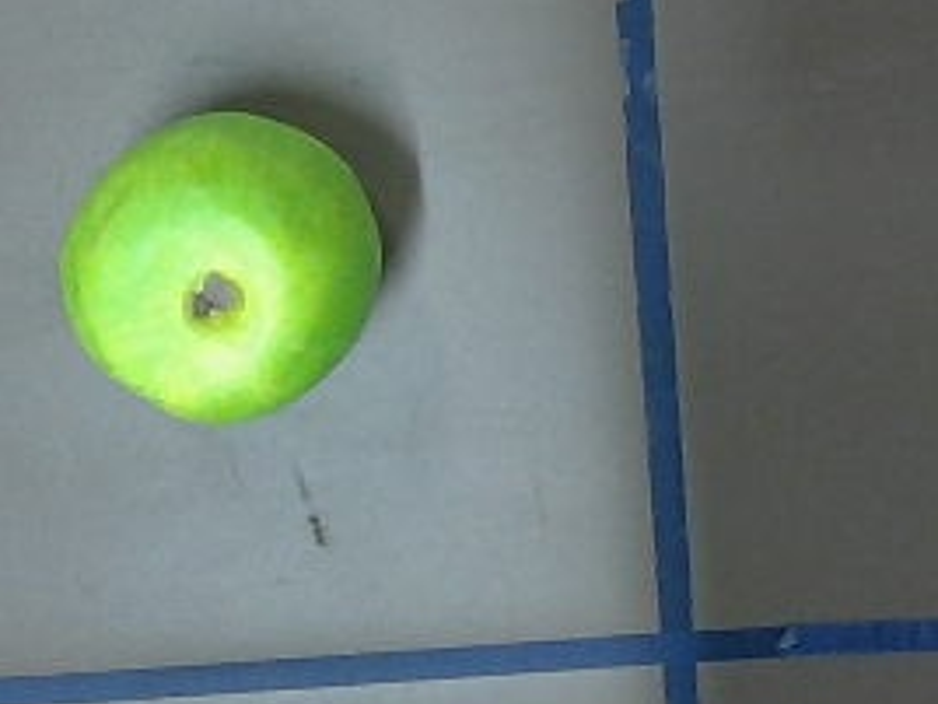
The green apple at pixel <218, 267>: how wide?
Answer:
3.0 inches
